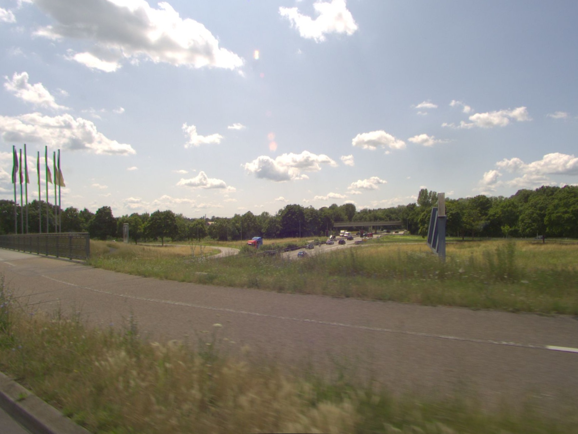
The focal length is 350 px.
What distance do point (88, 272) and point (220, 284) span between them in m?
5.13

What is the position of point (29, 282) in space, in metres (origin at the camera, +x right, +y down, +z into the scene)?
(-6.70, 1.63, 9.09)

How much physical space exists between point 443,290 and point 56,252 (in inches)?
651

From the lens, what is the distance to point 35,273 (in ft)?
34.8

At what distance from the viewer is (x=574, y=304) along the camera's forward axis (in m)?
5.61

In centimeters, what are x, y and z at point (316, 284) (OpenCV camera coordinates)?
(56, 133, 730)

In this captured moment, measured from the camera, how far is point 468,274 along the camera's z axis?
8230 mm

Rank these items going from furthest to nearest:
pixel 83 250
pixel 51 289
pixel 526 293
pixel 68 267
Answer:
pixel 83 250 > pixel 68 267 > pixel 51 289 > pixel 526 293

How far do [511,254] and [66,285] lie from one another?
33.9 feet

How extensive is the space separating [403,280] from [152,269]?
661cm

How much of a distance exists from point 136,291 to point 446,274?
276 inches

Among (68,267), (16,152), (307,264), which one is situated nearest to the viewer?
(307,264)

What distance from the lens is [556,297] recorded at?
20.9ft

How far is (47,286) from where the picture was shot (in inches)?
329

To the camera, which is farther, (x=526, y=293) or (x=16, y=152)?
(x=16, y=152)

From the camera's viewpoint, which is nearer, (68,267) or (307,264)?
(307,264)

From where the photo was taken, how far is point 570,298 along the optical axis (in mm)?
6229

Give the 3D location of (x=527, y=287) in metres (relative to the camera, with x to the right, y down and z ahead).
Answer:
(4.68, 1.33, 6.96)

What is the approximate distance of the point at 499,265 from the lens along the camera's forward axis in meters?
8.31

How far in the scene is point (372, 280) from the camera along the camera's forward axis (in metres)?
8.35

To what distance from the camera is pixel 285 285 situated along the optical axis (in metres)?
7.51

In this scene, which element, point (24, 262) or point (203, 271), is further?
point (24, 262)

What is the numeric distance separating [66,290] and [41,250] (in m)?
13.5
